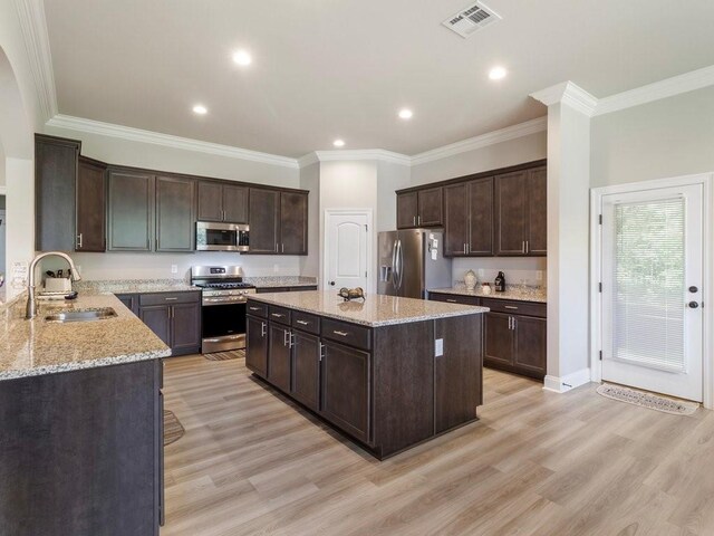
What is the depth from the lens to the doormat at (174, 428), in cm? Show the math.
Opposite edges: (168, 409), (168, 445)
Actual span parallel to the image plane: about 26.7 cm
Span in the image = 445 - 409 = 36 px
Focal length: about 390 px
Depth = focal length * actual span / span in the image = 390 * 26.7 / 36 = 289.2 cm
